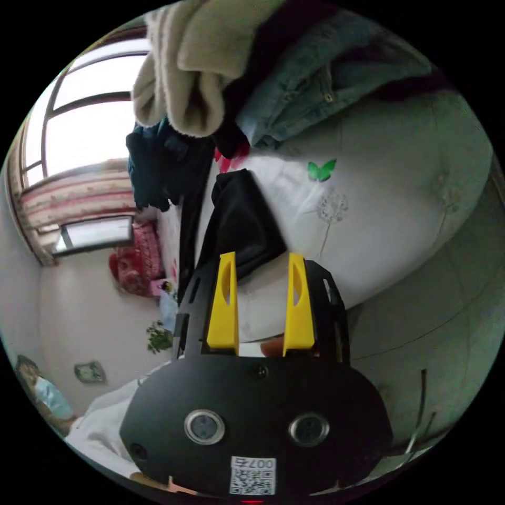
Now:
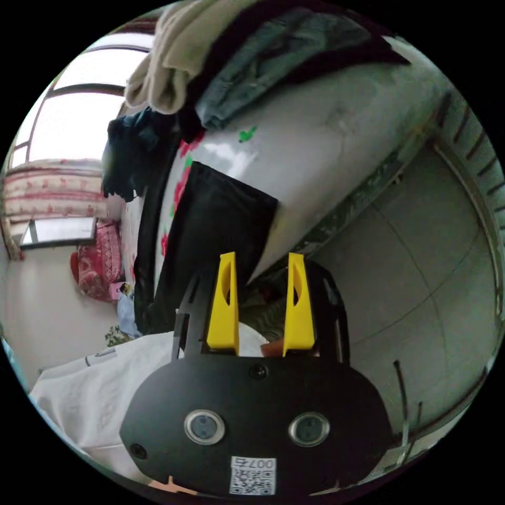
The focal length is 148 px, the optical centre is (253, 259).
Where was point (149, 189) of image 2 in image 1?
[186, 197]
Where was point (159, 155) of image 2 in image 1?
[191, 163]
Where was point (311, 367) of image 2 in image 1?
on the gripper
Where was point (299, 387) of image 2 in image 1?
on the gripper
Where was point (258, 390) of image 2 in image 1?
on the gripper
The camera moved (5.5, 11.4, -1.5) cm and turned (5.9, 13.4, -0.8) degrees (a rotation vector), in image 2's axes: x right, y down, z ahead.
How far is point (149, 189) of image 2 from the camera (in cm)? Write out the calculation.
Match in image 1: (186, 197)
Lens distortion: too large to triangulate
Estimated depth ≈ 51.4 cm
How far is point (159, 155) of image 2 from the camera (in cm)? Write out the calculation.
Match in image 1: (191, 163)
Lens distortion: too large to triangulate
Estimated depth ≈ 48.1 cm
